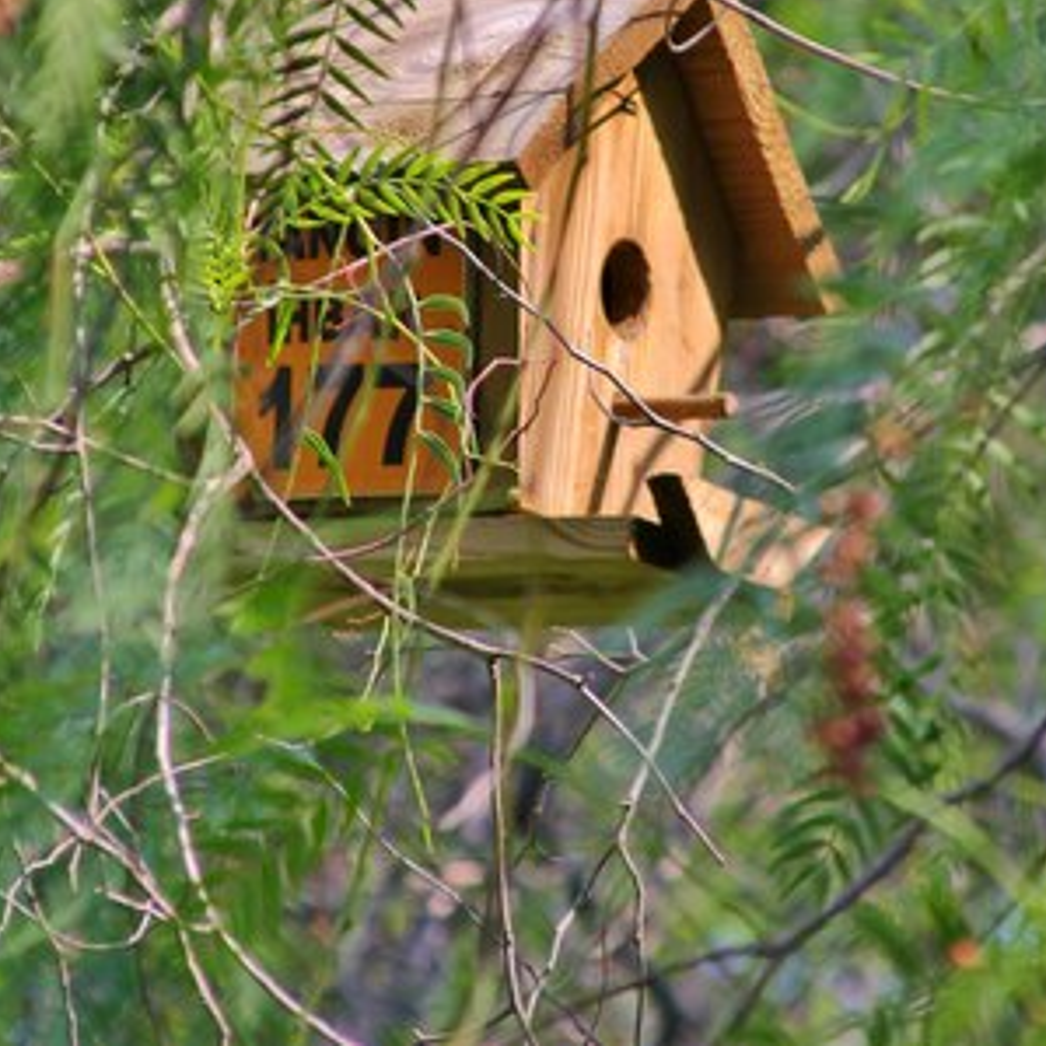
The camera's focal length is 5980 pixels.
Input: What's the depth to pixel <564, 526>?
(A) 1.84 m
(B) 1.26 m
(C) 2.71 m
Output: (A)
Input: I'd like the distance from the camera to pixel <543, 575>.
(A) 0.91 m
(B) 1.86 m
Output: (B)
Input: How far back from the lens is the birdhouse front wall near <620, 302>?
(A) 1.19 m
(B) 1.98 m
Output: (B)
Input: For this image, determine the depth of the wooden birdhouse near <550, 316>.
(A) 1.31 m
(B) 1.87 m
Output: (B)
Input: Would the birdhouse roof near <575, 71> be farther from the viewpoint than pixel <827, 662>?
(A) No
(B) Yes
Output: (B)
